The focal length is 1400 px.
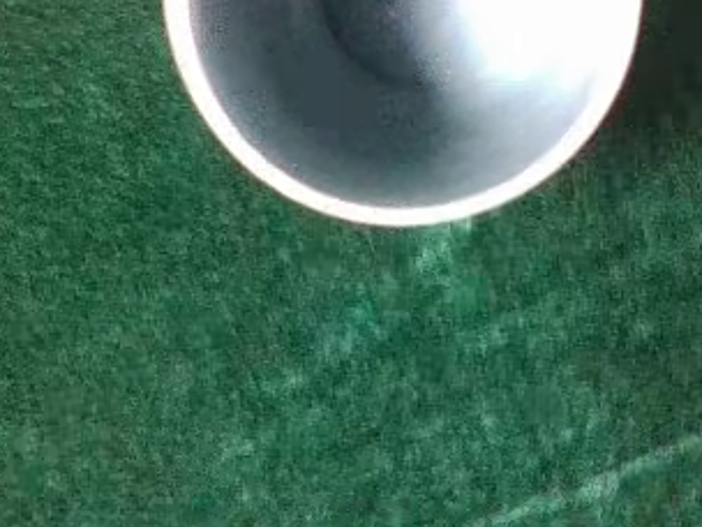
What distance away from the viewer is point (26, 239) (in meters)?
0.334

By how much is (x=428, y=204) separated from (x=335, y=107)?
0.229 feet

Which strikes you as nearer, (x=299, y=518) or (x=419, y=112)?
(x=419, y=112)

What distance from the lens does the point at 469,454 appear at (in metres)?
0.338

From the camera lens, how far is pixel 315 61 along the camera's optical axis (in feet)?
0.981

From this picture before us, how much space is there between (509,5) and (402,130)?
0.044 meters

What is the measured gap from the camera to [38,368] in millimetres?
340

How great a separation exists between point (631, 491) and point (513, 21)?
0.117 meters

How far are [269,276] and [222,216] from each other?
0.70 inches

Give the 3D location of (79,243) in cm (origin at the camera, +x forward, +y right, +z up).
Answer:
(33.3, -6.3, 0.5)

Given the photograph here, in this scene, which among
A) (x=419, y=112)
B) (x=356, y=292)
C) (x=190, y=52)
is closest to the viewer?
(x=190, y=52)

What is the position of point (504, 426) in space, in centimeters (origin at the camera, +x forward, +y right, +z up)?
(33.6, 3.7, -3.9)

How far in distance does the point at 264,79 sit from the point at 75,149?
0.091m

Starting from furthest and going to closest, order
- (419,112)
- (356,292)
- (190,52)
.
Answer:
(356,292) > (419,112) > (190,52)

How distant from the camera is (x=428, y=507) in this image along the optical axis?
0.341m

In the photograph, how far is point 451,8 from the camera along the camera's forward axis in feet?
1.029

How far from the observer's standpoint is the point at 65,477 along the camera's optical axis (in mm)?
346

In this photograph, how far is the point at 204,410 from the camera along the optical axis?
1.115 ft

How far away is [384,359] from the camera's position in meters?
0.334

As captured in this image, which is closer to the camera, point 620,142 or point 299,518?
point 620,142

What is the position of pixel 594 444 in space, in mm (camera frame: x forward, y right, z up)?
(335, 59, -44)

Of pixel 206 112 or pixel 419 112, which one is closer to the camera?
pixel 206 112
